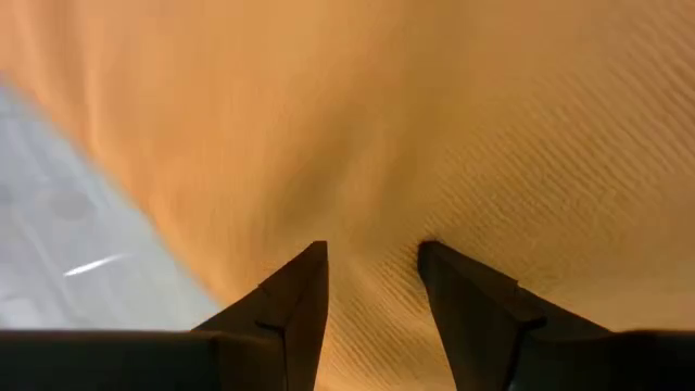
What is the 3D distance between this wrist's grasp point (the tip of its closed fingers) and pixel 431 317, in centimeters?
2.4

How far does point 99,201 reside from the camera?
14.3cm

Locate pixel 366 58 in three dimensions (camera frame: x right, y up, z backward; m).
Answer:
(0.004, 0.036, -0.091)

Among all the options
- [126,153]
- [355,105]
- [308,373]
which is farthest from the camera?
[126,153]

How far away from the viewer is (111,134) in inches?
5.05

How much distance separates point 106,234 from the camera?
0.15 m

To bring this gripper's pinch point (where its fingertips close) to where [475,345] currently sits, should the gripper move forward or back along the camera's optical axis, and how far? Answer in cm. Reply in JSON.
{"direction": "back", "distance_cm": 3.1}

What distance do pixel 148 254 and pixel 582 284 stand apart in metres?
0.15

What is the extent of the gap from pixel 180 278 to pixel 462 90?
0.13 meters

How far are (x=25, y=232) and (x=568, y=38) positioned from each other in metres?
0.23

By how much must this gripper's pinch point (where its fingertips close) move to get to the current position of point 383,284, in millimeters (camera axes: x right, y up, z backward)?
(0, -8, -2)

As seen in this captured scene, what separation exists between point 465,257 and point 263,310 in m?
0.05

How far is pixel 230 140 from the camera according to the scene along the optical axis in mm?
112

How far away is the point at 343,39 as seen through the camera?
0.299 ft

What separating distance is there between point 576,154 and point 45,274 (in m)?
0.23

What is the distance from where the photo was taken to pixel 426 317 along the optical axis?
0.11m

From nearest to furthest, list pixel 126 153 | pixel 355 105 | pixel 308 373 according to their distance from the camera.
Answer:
1. pixel 308 373
2. pixel 355 105
3. pixel 126 153

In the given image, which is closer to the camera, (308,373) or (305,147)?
(308,373)

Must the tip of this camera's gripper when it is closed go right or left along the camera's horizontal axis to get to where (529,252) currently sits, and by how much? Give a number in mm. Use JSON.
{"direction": "right", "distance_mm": 38}

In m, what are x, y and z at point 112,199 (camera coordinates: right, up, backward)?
(-0.096, 0.000, -0.140)

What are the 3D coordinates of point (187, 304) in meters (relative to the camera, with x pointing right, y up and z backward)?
(-0.068, -0.044, -0.146)

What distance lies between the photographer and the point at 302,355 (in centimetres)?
6.9

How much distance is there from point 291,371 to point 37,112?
0.15 meters

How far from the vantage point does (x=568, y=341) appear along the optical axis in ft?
0.16

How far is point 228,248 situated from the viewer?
0.418 ft

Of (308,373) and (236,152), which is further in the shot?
(236,152)

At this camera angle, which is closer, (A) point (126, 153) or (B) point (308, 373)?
(B) point (308, 373)
